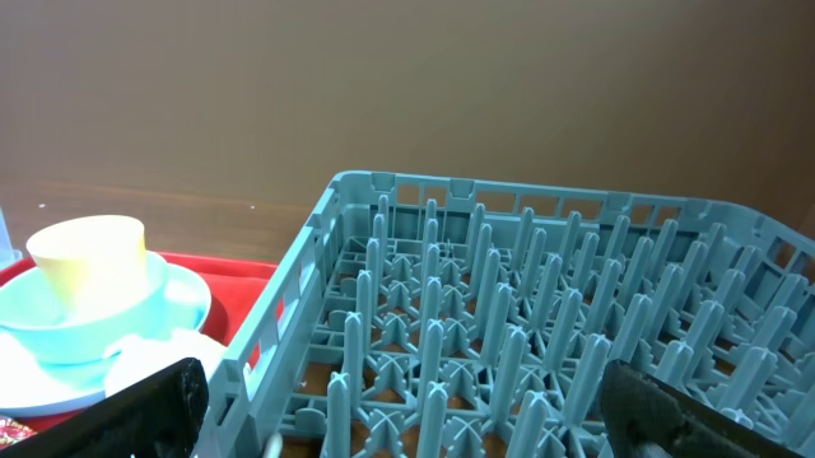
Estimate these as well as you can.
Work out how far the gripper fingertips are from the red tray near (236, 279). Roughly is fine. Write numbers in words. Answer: Thirty-nine centimetres.
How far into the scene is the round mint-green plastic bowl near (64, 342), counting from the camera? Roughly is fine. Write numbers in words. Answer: Twenty-nine centimetres.
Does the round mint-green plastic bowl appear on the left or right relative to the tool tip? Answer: Left.
